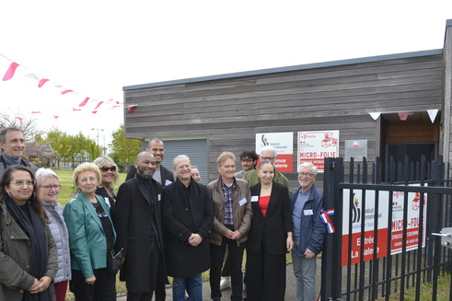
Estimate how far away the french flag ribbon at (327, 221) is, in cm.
440.2
